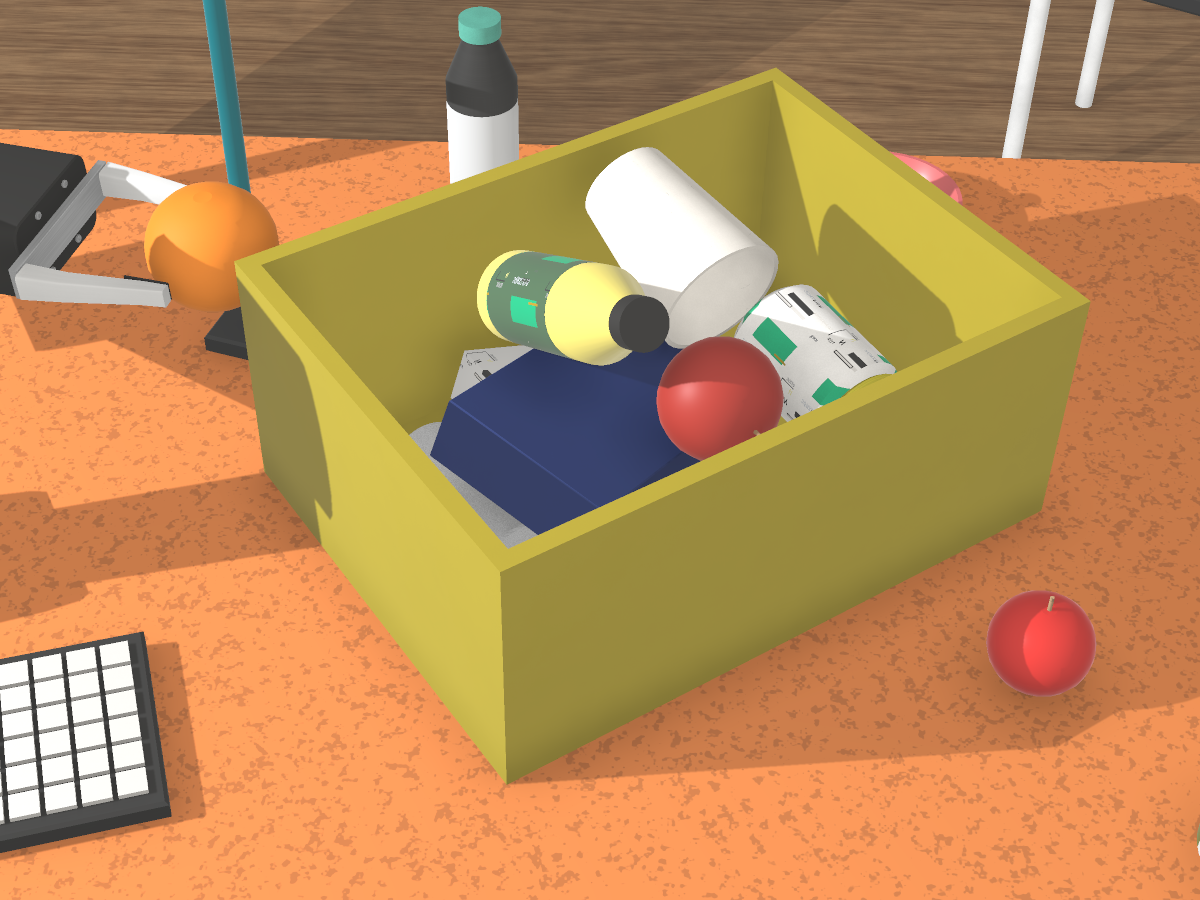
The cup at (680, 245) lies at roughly 1.156 m from the camera.
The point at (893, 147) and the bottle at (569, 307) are 2.218 m apart.
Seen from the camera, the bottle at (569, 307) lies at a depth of 1.053 m.
